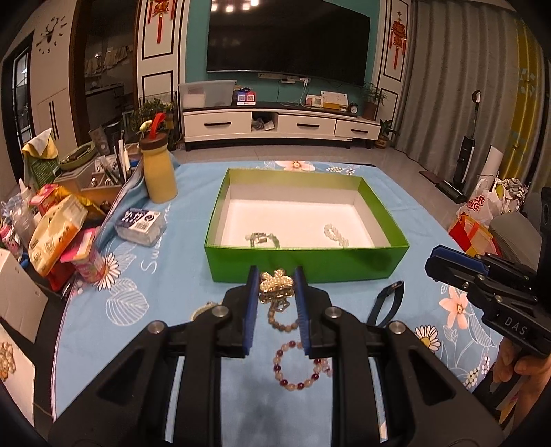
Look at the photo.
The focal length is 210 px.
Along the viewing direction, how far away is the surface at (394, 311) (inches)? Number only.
9.6
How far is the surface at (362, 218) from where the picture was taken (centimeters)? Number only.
41.0
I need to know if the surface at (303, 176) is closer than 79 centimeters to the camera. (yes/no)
Yes
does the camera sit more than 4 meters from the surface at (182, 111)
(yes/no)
No
